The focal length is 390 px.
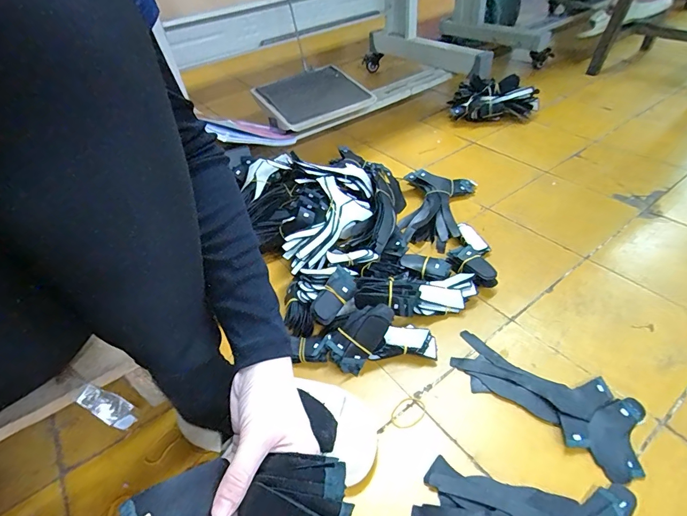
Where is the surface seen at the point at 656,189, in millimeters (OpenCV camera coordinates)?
(587, -129, 729)

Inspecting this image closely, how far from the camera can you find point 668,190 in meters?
0.723

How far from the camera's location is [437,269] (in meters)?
0.631

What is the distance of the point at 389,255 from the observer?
66.0 cm

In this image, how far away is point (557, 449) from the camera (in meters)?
0.441

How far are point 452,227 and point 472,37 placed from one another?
33.13 inches

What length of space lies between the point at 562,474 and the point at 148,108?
1.721ft

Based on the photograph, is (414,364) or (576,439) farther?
(414,364)

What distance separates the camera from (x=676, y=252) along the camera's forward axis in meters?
0.623

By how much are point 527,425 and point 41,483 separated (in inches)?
23.09

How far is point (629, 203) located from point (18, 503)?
1.021 meters

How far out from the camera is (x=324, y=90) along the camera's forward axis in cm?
97.2

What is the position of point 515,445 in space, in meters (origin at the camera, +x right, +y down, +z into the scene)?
(0.198, 0.216, 0.447)

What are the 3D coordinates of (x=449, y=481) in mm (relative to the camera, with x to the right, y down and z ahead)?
(116, 244, 424)

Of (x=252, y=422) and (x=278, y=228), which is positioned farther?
(x=278, y=228)

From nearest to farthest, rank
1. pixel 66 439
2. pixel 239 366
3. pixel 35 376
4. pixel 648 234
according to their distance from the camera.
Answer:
pixel 239 366, pixel 35 376, pixel 66 439, pixel 648 234

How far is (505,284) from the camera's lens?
24.24 inches

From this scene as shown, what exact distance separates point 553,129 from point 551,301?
500 mm

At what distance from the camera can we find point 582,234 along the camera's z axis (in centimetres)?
66.6

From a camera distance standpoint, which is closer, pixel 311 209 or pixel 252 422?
pixel 252 422

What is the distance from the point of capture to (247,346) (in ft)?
1.090

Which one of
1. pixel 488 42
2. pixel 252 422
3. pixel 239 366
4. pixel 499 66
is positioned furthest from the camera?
pixel 488 42

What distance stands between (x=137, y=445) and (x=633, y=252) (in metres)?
0.784
